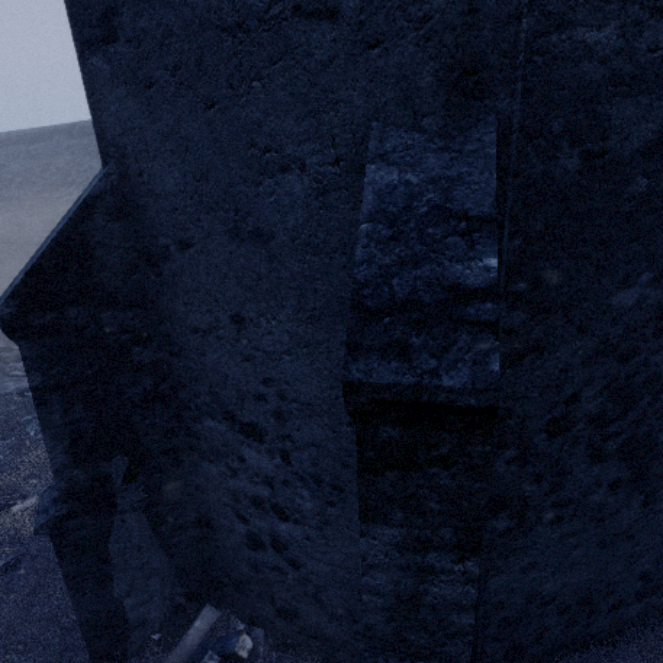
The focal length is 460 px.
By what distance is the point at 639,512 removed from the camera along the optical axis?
154 inches

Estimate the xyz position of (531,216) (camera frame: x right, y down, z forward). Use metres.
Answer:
(1.22, -0.68, 2.79)

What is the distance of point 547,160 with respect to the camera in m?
2.72

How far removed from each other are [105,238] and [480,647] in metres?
4.70

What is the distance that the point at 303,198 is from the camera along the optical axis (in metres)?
3.15

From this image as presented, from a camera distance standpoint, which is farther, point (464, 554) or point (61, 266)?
point (61, 266)

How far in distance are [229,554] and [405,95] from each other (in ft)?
14.8

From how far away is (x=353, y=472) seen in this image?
356cm

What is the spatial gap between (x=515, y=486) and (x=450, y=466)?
64.2 inches

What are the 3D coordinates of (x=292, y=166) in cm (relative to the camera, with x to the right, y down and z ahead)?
(-23, -103, 313)

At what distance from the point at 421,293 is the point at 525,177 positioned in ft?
3.81

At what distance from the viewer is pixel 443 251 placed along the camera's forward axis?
7.29 feet

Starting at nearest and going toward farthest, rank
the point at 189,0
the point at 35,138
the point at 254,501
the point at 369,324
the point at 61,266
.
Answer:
1. the point at 369,324
2. the point at 189,0
3. the point at 61,266
4. the point at 254,501
5. the point at 35,138

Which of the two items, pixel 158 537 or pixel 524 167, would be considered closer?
pixel 524 167

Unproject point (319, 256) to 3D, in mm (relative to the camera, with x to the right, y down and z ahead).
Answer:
(-60, -486, 3197)

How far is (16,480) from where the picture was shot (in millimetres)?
8529

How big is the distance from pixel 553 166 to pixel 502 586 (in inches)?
129

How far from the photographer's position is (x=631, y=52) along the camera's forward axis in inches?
106

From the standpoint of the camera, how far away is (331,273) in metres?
3.18

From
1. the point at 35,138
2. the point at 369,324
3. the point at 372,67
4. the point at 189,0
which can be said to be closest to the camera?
the point at 369,324

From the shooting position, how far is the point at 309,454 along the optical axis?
3.77 metres

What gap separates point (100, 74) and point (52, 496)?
3.56 meters

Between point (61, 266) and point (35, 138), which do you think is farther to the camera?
point (35, 138)
